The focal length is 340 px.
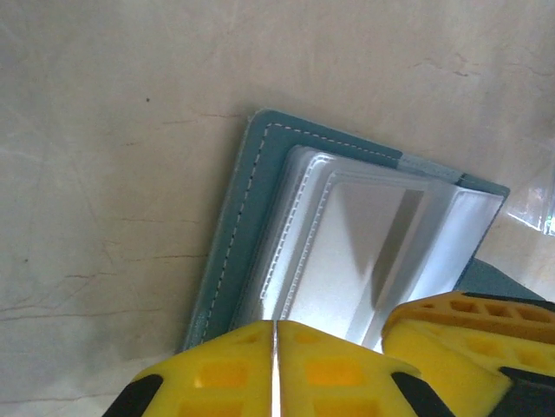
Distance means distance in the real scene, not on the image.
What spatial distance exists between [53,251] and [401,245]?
0.392 feet

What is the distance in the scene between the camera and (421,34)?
97 mm

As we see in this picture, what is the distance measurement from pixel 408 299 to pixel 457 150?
0.234ft

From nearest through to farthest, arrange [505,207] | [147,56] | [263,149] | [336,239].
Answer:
[147,56], [263,149], [336,239], [505,207]

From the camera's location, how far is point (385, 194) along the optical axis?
0.114 metres

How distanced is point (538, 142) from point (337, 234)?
0.154 metres

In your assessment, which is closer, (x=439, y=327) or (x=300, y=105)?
(x=300, y=105)

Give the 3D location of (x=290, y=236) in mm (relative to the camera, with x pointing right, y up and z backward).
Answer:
(5, -7, -92)

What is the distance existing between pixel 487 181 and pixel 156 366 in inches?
6.67

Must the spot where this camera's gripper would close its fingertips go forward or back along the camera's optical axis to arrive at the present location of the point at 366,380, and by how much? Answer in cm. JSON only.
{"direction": "back", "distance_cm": 3.1}

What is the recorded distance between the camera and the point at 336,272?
0.113 meters

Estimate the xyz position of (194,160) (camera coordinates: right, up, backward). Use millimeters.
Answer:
(-17, 11, -74)

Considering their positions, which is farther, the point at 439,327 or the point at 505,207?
the point at 505,207

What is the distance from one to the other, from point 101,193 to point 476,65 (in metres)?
0.128

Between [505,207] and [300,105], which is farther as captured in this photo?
[505,207]

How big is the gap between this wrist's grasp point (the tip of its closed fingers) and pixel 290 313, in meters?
0.014

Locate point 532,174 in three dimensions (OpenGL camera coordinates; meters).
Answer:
(0.154, 0.021, -0.200)

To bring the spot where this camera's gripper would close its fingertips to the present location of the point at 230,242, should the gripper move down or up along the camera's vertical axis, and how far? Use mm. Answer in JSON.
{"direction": "up", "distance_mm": 27}

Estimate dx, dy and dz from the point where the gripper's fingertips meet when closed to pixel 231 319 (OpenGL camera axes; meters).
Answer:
(-0.012, 0.005, -0.001)

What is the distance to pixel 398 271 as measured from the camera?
0.145 m

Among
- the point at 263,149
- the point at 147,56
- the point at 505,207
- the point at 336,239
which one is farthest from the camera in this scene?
the point at 505,207

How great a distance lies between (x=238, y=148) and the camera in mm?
79

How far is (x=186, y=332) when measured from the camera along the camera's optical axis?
0.093m

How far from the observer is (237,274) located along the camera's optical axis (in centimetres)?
8.9

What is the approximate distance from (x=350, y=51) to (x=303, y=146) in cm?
2.7

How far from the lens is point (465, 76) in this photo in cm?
11.8

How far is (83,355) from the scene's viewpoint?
3.08 inches
